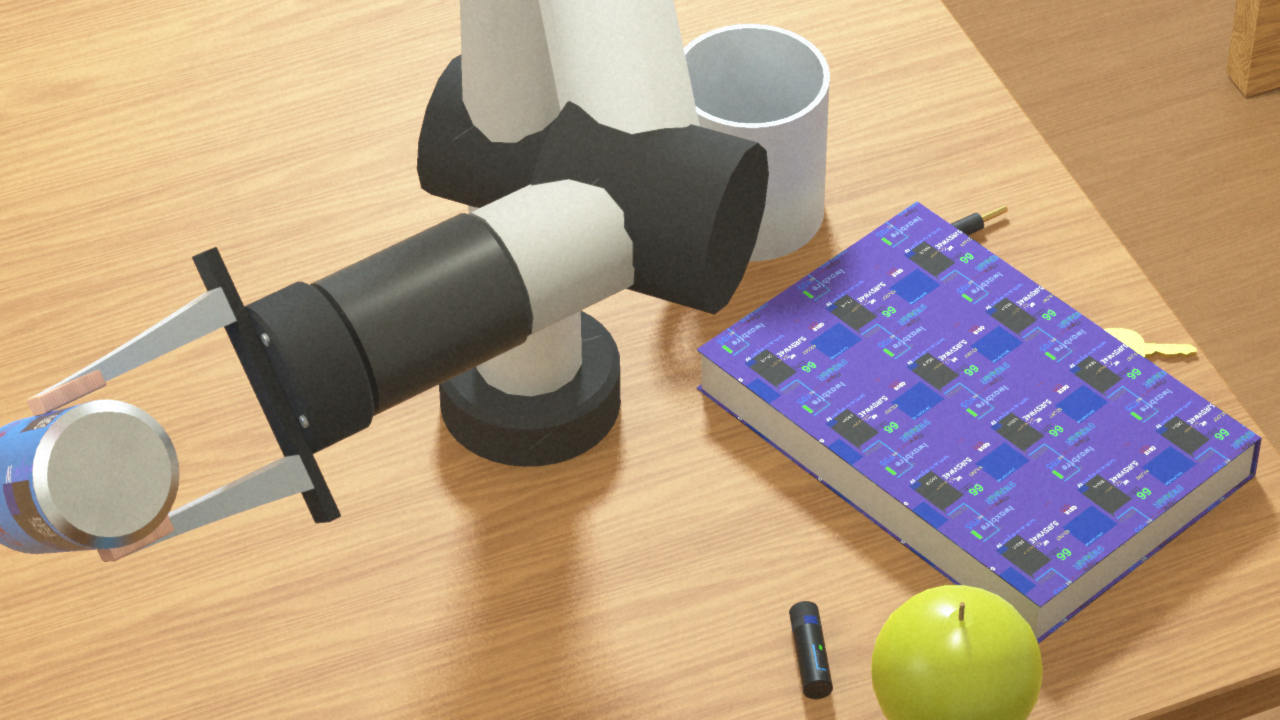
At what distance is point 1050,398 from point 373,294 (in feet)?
1.769

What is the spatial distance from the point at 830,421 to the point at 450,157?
0.245m

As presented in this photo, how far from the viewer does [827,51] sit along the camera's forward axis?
2.061 metres

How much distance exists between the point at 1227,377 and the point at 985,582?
1477 mm

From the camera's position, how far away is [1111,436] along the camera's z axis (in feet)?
5.944

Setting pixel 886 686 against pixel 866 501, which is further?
pixel 866 501

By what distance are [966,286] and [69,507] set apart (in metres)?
0.701

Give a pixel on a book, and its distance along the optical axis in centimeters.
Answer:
[978, 417], 182.1 centimeters

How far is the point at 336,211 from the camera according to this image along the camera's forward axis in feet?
6.467

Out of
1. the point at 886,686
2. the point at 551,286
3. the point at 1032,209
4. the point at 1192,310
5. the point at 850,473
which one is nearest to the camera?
the point at 551,286

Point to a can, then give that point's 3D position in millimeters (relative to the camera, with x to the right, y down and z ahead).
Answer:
[85, 478], at (-197, 42, 1301)

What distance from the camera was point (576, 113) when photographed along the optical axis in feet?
4.731

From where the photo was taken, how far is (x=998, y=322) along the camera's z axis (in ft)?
6.129

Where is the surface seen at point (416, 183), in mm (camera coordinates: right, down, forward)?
(-121, -96, 1986)

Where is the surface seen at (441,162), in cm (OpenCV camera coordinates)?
(-9.3, -9.3, 172.1)

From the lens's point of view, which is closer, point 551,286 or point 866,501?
point 551,286

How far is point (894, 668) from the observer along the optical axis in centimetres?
167.3

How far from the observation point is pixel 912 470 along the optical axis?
1796 millimetres

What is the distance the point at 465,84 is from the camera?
5.590ft
